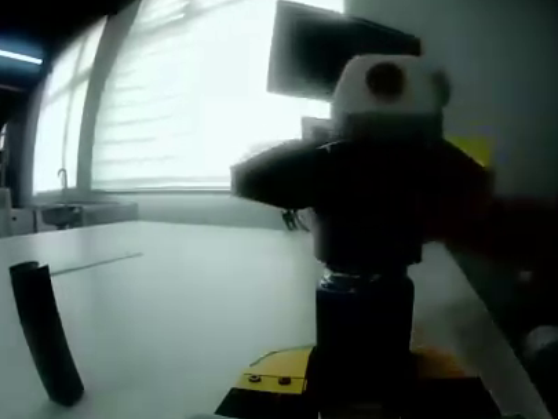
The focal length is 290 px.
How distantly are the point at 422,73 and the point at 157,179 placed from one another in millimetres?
1554

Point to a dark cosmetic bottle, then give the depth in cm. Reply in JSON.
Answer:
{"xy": [365, 332], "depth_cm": 7.9}

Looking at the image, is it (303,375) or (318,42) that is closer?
(303,375)

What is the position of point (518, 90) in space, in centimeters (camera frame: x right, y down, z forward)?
(88.9, -50.1, 77.7)

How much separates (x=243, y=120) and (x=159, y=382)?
4.043 feet

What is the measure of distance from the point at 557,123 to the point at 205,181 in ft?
5.154

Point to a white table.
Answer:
(172, 305)

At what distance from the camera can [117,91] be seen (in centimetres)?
165.4

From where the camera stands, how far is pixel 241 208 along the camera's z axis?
1.294 metres

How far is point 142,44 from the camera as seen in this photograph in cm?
157.7

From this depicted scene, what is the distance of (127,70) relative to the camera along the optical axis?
162.2 cm

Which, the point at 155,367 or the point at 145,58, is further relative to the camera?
the point at 145,58

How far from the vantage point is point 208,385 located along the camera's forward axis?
0.598 feet

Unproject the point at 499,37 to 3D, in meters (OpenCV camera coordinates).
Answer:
(0.843, -0.752, 0.788)

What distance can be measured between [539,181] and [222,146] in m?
1.365

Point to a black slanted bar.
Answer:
(47, 332)

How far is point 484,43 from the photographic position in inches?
32.49

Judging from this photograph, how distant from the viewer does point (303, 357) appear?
9.8cm

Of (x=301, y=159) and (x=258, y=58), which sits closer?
(x=301, y=159)

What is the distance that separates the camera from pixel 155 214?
152.2cm
